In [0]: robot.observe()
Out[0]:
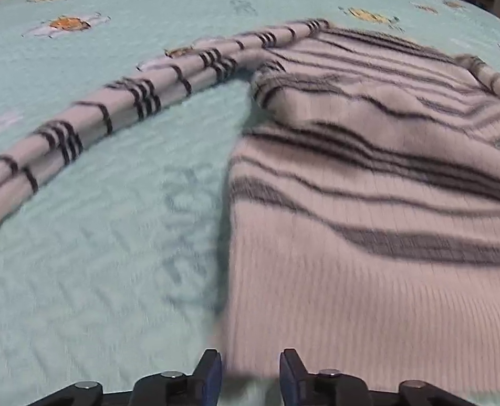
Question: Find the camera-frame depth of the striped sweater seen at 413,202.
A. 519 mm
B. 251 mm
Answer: B

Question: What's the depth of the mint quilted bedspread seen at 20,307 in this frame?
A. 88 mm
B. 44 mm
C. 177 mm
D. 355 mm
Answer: C

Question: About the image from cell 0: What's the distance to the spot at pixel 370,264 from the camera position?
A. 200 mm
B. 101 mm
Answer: A

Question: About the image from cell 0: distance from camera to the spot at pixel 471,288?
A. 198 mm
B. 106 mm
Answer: A

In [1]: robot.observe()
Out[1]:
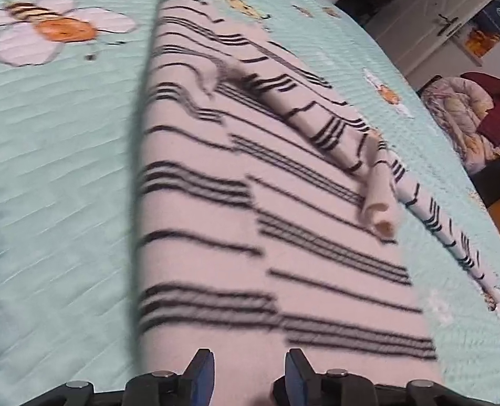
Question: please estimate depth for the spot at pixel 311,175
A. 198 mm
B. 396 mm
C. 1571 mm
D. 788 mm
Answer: B

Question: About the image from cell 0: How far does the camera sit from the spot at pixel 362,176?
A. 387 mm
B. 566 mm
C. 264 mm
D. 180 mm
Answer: C

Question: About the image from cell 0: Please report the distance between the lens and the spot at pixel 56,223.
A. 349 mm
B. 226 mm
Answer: B

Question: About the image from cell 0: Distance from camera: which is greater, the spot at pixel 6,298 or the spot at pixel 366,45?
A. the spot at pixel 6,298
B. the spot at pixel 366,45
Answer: B

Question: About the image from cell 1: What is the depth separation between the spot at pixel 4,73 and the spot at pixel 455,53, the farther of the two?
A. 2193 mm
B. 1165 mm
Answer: A

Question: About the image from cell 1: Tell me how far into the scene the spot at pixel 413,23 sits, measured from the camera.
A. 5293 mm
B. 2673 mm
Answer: B

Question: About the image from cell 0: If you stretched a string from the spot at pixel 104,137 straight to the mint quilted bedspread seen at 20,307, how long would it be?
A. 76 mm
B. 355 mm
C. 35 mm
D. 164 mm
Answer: D

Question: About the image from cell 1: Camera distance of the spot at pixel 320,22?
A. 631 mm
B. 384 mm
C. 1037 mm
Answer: C

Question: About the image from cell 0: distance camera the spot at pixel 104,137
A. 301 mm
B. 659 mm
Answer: A

